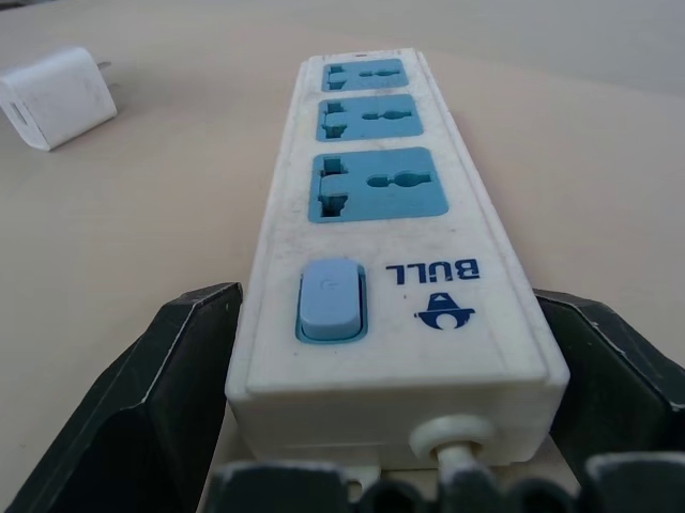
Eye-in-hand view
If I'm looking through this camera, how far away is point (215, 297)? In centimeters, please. 8.1 cm.
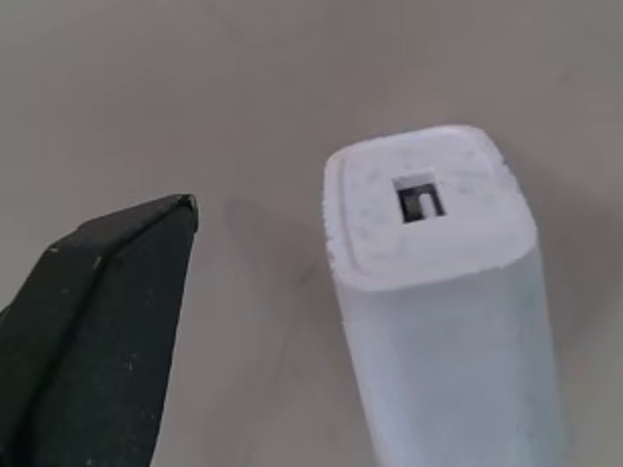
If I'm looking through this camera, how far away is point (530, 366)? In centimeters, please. 9.3 cm.
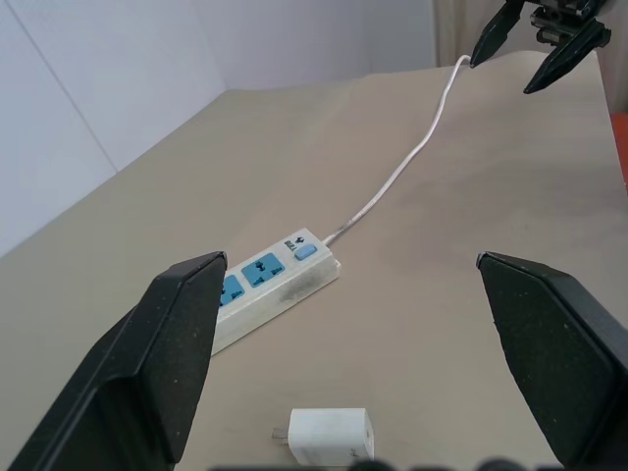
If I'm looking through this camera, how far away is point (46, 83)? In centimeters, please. 61.4 cm.
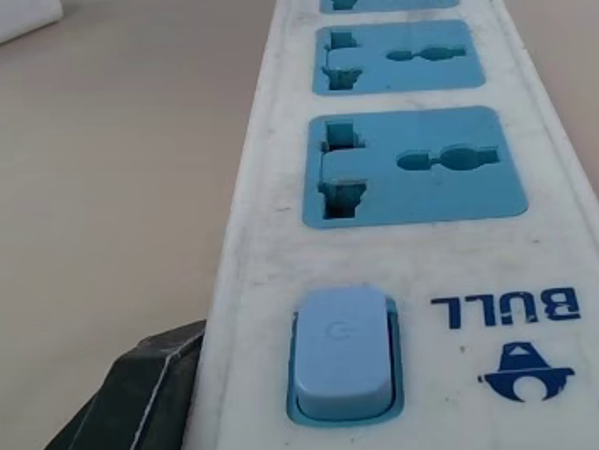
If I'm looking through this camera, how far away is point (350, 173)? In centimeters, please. 10.4 cm.
